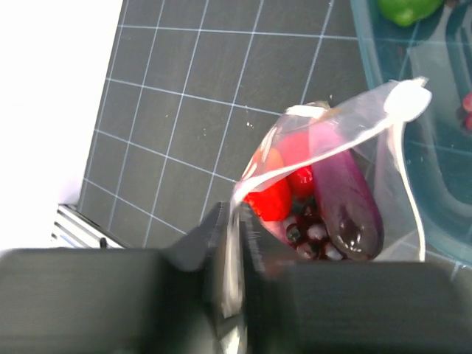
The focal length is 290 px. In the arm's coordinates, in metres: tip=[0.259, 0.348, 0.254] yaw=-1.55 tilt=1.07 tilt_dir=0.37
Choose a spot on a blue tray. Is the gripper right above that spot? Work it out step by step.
Blue tray: at (433, 49)
Where the gripper would land: (338, 208)
Offset right in the image ≈ 0.105 m
Offset up in the image ≈ 0.170 m
Image right, in the arm's axes = (cos(yaw), sin(yaw)) = (cos(-1.55), sin(-1.55)) = (0.021, -1.000)
Image up, in the arm's axes = (-sin(yaw), cos(yaw)) = (1.000, 0.021)
Move = offset right × image right + offset up × image up = 0.105 × (0.021, -1.000) + 0.170 × (1.000, 0.021) = (0.172, -0.101) m
New position = tip + move = (0.259, 0.348) + (0.172, -0.101) = (0.431, 0.247) m
Length of the move = √(0.172² + (-0.101)²) = 0.199 m
Lined up (within 0.02 m)? 0.199 ≥ 0.02, so no
